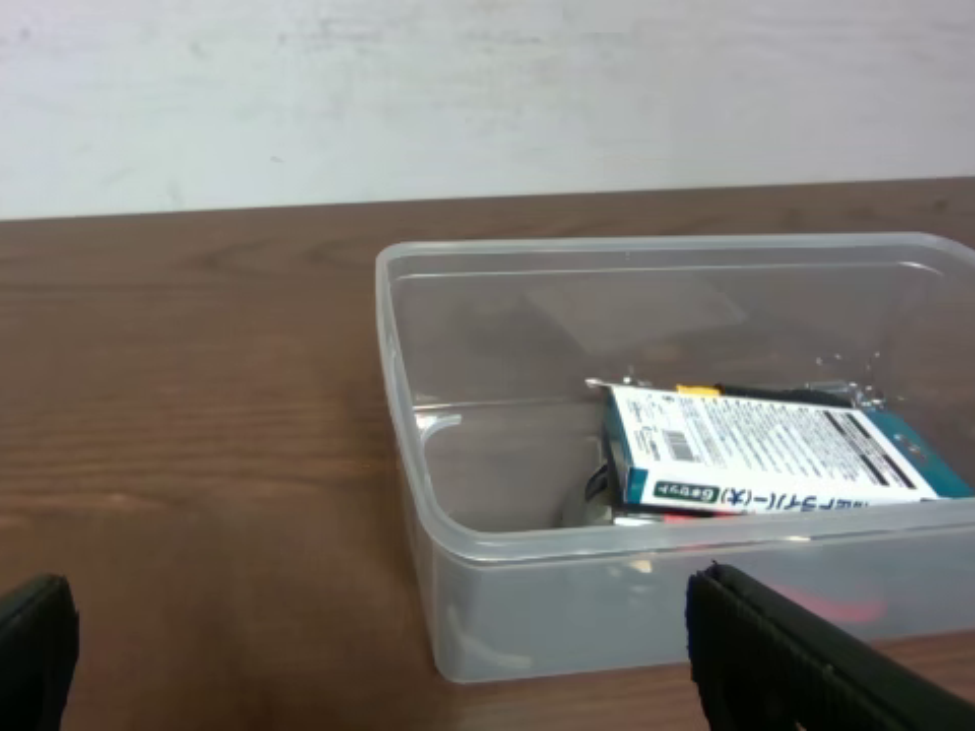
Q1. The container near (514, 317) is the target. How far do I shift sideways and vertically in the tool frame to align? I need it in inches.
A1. It's 2.3 inches to the right and 2.3 inches down.

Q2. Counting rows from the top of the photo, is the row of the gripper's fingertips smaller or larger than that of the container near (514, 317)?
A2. The row number is larger for the gripper's fingertips.

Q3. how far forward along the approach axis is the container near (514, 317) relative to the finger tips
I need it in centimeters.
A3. It's 25.7 centimeters.

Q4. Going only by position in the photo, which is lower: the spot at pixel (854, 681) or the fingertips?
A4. In the photo, the spot at pixel (854, 681) appears lower than the fingertips.

